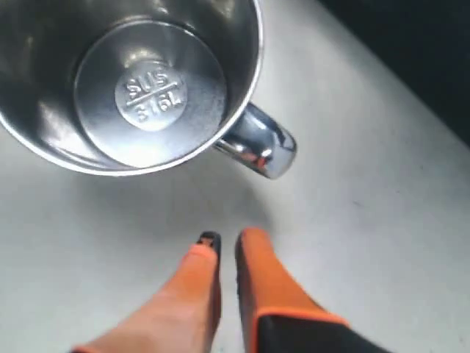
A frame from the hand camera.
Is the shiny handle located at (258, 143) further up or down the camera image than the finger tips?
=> In the camera image, the shiny handle located at (258, 143) appears further up.
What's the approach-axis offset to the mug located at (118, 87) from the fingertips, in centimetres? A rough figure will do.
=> ~8 centimetres.
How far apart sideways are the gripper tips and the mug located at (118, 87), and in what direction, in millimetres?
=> 57 millimetres left.
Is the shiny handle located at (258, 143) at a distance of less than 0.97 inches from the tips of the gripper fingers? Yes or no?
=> No.
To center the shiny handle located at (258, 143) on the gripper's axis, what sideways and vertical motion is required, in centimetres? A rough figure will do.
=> 1 centimetre right and 4 centimetres up.
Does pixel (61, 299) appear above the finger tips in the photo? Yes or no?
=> No.
